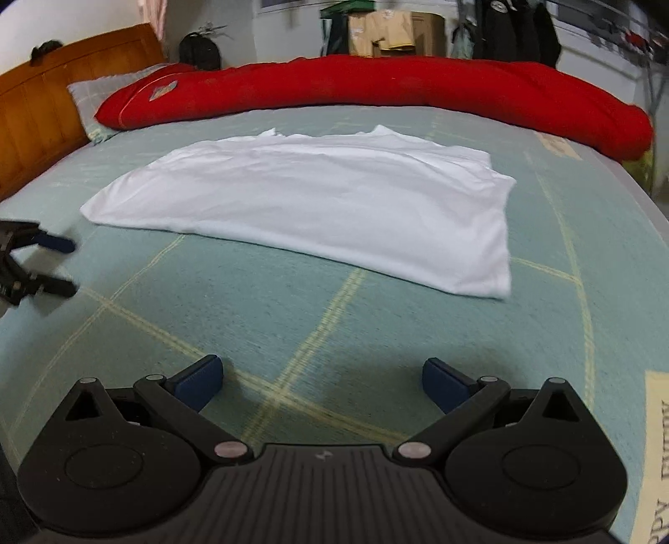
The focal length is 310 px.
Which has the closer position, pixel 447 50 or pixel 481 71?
pixel 481 71

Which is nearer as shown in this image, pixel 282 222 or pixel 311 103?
pixel 282 222

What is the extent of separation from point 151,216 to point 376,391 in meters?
0.271

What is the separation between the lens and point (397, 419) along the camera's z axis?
4.94 inches

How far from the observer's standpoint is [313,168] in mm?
297

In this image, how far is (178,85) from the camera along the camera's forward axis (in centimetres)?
78.7

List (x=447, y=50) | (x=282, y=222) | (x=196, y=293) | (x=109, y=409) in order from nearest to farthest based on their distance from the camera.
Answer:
(x=109, y=409) → (x=196, y=293) → (x=282, y=222) → (x=447, y=50)

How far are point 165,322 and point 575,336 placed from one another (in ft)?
0.854

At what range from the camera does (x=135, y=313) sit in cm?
18.5

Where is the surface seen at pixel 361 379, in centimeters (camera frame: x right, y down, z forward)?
(1.8, 4.2, 14.2)

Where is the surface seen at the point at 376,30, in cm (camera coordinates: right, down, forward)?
(29.0, -138.9, 123.4)

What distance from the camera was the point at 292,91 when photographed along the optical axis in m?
0.611

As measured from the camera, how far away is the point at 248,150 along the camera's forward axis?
0.373 m

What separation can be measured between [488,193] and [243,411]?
260mm

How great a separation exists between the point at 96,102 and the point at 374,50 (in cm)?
141.2

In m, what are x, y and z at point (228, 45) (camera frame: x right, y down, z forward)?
(-0.709, -1.825, 1.741)

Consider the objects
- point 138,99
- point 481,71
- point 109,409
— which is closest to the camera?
point 109,409

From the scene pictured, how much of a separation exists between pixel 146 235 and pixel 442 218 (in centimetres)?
25.6

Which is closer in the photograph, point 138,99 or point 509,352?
point 509,352

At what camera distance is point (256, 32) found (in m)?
1.933

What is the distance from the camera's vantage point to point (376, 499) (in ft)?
0.146

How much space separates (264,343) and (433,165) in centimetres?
25.3

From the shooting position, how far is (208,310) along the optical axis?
0.181 metres
